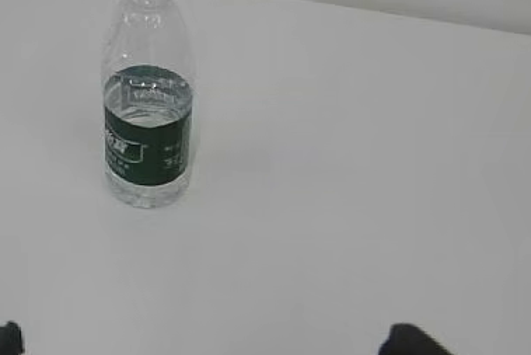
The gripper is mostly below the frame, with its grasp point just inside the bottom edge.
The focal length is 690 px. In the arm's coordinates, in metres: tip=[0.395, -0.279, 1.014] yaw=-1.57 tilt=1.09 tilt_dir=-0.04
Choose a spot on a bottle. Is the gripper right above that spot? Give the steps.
Bottle: at (149, 62)
Spot straight below the gripper: below the picture
Offset right in the picture ≈ -0.009 m
Offset up in the picture ≈ 0.262 m
Picture right, in the arm's axes = (cos(yaw), sin(yaw)) = (cos(-1.57), sin(-1.57)) = (0.001, -1.000)
Picture up, in the arm's axes = (-sin(yaw), cos(yaw)) = (1.000, 0.001)
Move = offset right * picture right + offset up * picture up = -0.009 * (0.001, -1.000) + 0.262 * (1.000, 0.001) = (0.262, 0.009) m
Target = tip + move = (0.395, -0.279) + (0.262, 0.009) = (0.657, -0.270) m
Length of the move = sqrt(0.262^2 + 0.009^2) = 0.262 m
Lined up (within 0.02 m)? 0.262 >= 0.02, so no
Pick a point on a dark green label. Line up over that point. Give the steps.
Dark green label: at (149, 156)
Spot straight below the gripper: below the picture
Offset right in the picture ≈ -0.006 m
Offset up in the picture ≈ 0.240 m
Picture right, in the arm's axes = (cos(yaw), sin(yaw)) = (cos(-1.57), sin(-1.57)) = (0.001, -1.000)
Picture up, in the arm's axes = (-sin(yaw), cos(yaw)) = (1.000, 0.001)
Move = offset right * picture right + offset up * picture up = -0.006 * (0.001, -1.000) + 0.240 * (1.000, 0.001) = (0.240, 0.006) m
Target = tip + move = (0.395, -0.279) + (0.240, 0.006) = (0.635, -0.273) m
Length of the move = sqrt(0.240^2 + 0.006^2) = 0.240 m
Lined up already (within 0.02 m)? 0.240 >= 0.02, so no
